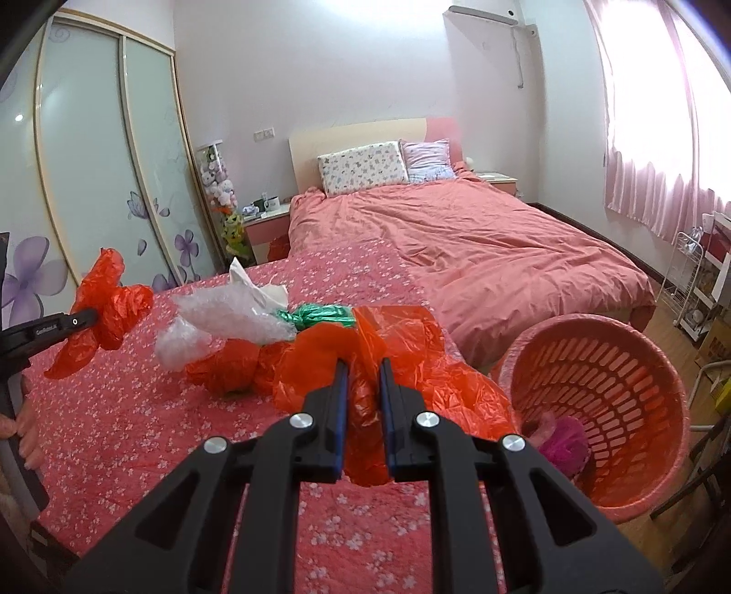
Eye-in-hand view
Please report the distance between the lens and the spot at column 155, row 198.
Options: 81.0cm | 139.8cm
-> 139.8cm
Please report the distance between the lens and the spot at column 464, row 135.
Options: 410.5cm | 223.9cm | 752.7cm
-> 223.9cm
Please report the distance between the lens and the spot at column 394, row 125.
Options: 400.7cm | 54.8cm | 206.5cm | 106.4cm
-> 206.5cm
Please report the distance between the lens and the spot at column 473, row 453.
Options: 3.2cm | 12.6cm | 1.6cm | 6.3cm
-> 6.3cm
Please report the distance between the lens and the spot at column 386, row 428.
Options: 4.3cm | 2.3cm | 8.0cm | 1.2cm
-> 8.0cm
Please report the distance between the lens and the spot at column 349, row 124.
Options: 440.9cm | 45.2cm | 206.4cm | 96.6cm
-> 206.4cm
